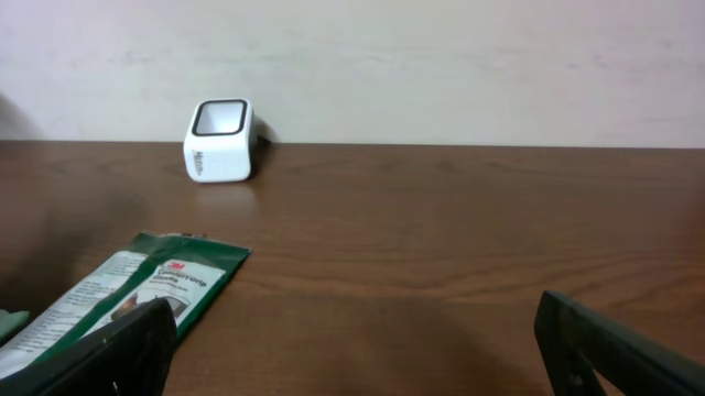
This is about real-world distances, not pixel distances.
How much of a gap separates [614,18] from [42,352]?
0.73 m

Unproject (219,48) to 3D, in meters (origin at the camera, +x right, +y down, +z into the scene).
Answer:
(-0.199, -0.227, 0.546)

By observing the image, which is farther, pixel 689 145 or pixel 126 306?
pixel 689 145

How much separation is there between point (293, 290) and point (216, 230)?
0.14m

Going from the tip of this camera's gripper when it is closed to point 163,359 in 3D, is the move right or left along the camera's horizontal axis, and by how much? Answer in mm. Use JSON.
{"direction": "left", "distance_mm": 45}

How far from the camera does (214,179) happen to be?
19.42 inches

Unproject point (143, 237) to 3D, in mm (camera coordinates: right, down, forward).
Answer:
(-228, 45, 394)

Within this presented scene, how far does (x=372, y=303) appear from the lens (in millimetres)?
311

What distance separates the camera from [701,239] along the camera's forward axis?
0.38 meters

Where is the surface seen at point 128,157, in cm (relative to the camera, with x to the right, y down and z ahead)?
(-36.0, -6.3, 57.9)

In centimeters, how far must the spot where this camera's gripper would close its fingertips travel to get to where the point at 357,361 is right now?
19.0

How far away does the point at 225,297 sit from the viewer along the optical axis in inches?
12.54

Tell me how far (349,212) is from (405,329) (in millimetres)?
177

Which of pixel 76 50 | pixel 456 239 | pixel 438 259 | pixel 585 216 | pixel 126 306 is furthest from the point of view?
pixel 76 50

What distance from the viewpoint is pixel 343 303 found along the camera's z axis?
31.2 centimetres

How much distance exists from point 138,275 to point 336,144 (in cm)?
37.3

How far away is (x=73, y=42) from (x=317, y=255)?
1.769 feet

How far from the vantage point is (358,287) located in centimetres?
32.7

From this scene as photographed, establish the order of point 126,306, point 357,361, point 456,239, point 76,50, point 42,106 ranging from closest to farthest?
point 357,361, point 126,306, point 456,239, point 76,50, point 42,106

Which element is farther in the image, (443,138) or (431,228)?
(443,138)

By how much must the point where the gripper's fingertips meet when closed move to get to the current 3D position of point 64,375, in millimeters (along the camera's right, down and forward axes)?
(-48, -4, -35)

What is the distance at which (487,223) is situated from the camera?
1.345 ft

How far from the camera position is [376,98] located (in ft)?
1.87

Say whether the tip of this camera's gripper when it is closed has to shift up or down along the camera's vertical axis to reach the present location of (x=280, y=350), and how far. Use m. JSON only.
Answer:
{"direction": "down", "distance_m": 0.083}

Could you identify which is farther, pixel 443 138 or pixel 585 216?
pixel 443 138

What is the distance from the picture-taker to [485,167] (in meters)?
0.53

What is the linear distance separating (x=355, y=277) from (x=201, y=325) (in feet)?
0.46
